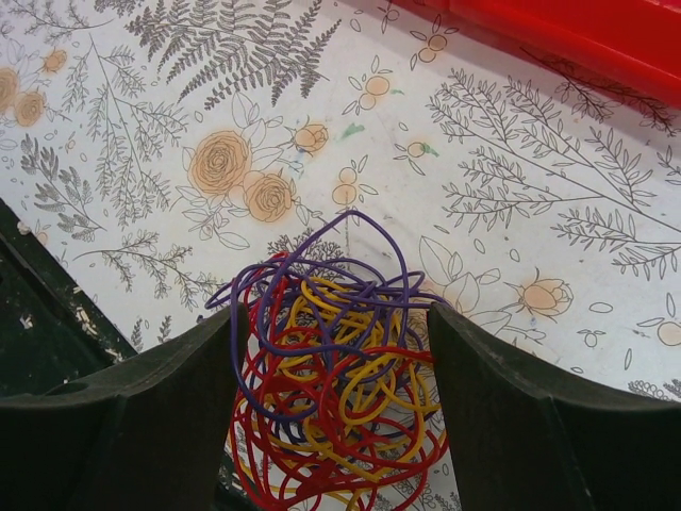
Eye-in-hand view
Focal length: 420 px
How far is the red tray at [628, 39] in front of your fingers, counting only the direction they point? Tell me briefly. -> Around 78 millimetres to go.
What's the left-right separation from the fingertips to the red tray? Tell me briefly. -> Around 106 millimetres right.
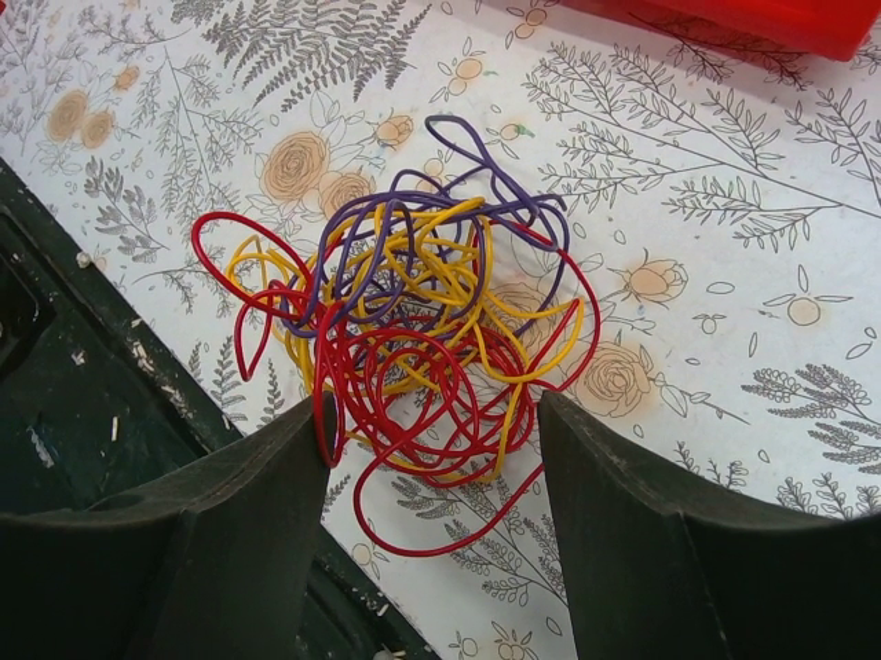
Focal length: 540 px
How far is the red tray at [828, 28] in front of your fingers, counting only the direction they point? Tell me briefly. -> Around 94 millimetres to go.
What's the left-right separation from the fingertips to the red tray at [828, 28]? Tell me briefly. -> Around 118 millimetres right.
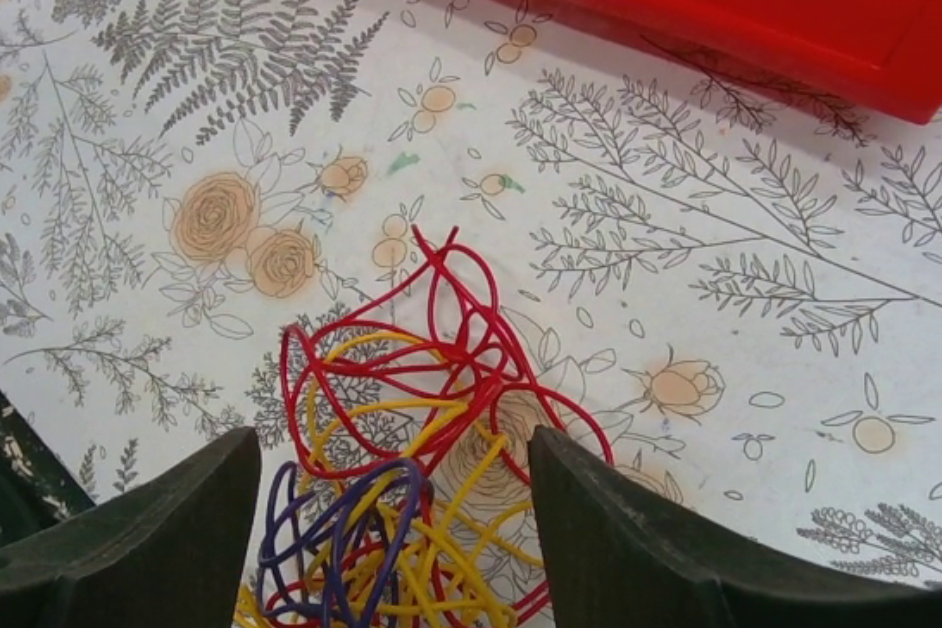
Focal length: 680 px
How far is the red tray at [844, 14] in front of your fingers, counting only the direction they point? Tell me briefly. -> Around 89 millimetres to go.
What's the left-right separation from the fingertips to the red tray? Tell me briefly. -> Around 110 millimetres right.
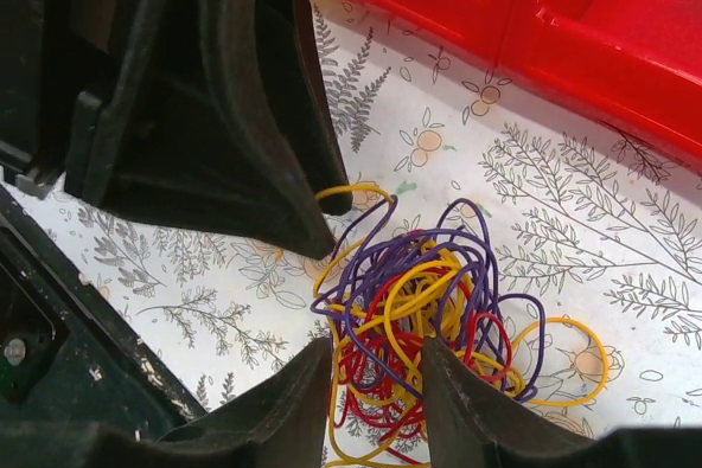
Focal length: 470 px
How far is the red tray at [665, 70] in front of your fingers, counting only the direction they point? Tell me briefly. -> Around 82 millimetres to go.
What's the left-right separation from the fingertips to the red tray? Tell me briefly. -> Around 102 millimetres right.
